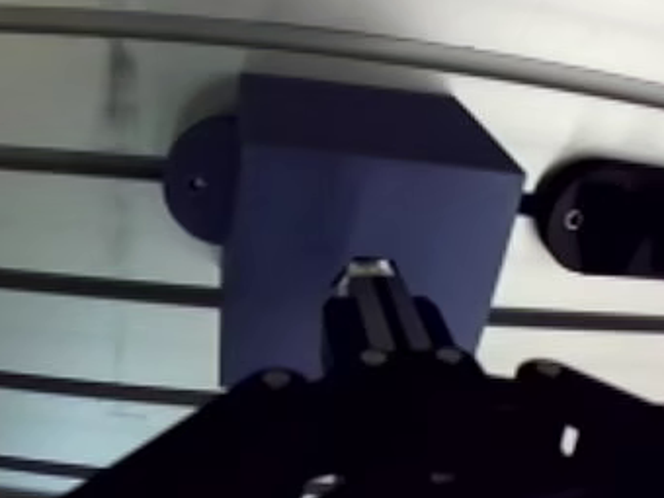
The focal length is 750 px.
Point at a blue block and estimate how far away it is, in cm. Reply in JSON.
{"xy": [377, 176], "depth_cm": 18.5}
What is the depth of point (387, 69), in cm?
24.4
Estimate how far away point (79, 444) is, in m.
0.317
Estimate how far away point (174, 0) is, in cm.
23.2
